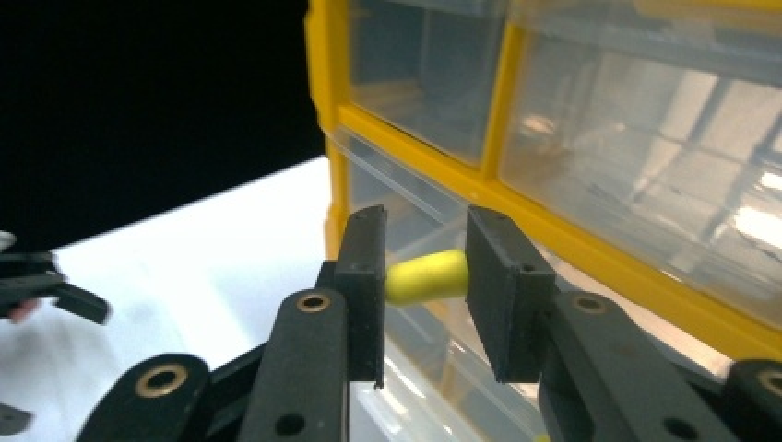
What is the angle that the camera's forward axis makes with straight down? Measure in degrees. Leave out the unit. 52
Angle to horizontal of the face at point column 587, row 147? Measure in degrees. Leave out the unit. 85
